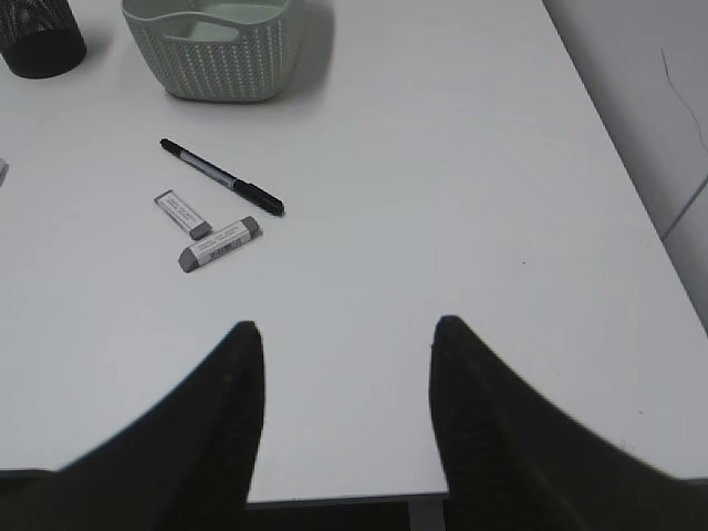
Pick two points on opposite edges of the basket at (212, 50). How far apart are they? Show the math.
Physical span ≈ 13.7 cm
Opposite edges: (141, 50), (297, 50)
Span in the image = 297 − 141 = 156 px
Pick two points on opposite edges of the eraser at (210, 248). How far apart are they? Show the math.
Physical span ≈ 6.4 cm
Opposite edges: (181, 264), (257, 223)
Span in the image = √((257 − 181)² + (264 − 223)²) = 86 px
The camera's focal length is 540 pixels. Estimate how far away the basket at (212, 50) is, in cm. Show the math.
Depth = focal length × physical span ÷ span in the image = 540 × 13.7 ÷ 156 = 47.4 cm
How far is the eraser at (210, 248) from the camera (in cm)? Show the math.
Depth = focal length × physical span ÷ span in the image = 540 × 6.4 ÷ 86 = 40.2 cm
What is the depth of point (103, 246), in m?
0.422
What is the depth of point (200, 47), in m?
0.466
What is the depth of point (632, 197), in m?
0.457
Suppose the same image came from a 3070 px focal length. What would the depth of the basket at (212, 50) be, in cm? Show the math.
Depth = focal length × physical span ÷ span in the image = 3070 × 13.7 ÷ 156 = 269.6 cm
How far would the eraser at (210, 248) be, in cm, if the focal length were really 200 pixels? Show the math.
Depth = focal length × physical span ÷ span in the image = 200 × 6.4 ÷ 86 = 14.9 cm
